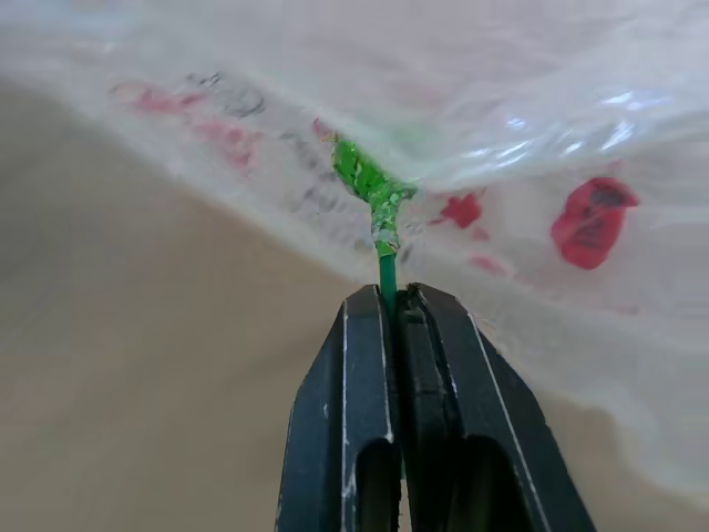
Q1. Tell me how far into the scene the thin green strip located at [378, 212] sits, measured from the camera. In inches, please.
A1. 4.0

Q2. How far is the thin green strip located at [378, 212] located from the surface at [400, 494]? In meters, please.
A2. 0.060

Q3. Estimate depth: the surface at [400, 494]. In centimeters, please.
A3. 6.1

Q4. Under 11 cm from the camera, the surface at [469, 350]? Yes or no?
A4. Yes

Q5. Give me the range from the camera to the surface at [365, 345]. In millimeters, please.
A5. 70

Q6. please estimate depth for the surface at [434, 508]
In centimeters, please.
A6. 6.2

